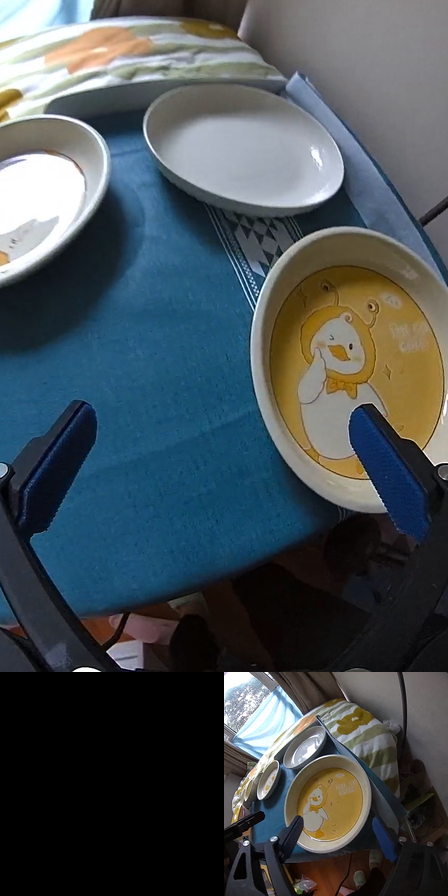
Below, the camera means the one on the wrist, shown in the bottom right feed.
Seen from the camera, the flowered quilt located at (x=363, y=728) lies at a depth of 19.7 inches.
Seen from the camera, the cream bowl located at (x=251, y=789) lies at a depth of 14.4 inches.
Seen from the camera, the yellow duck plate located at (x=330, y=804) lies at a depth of 8.3 inches.
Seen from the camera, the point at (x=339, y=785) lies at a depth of 8.6 inches.
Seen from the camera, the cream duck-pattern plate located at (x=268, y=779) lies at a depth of 16.0 inches.
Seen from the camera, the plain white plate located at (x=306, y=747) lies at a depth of 13.8 inches.
